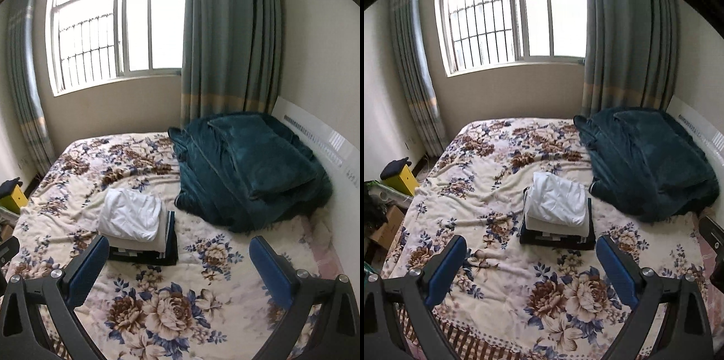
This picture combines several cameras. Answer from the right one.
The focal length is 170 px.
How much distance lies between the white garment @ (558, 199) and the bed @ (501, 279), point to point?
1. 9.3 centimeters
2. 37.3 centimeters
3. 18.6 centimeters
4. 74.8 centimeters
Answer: 2
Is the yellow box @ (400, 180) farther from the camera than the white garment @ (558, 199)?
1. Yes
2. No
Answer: 1
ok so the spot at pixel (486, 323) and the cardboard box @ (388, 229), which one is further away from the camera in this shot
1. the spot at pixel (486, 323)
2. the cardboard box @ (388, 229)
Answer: 2
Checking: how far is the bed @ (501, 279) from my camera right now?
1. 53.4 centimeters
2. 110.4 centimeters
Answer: 1
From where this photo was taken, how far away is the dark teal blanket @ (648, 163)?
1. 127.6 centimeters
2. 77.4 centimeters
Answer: 2
